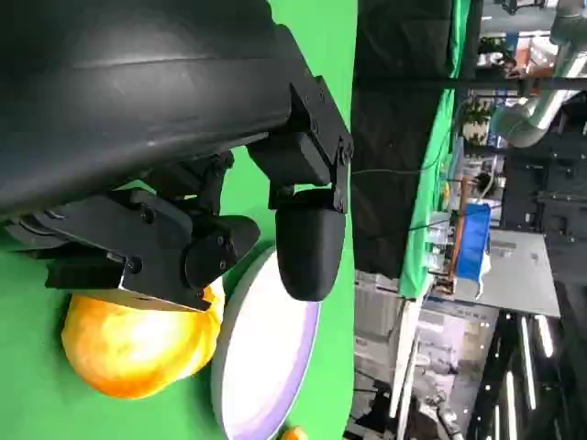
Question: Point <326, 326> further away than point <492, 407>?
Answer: no

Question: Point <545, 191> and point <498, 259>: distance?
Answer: about 0.99m

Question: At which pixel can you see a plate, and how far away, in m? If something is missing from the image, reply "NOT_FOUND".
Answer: <267, 368>, 0.37m

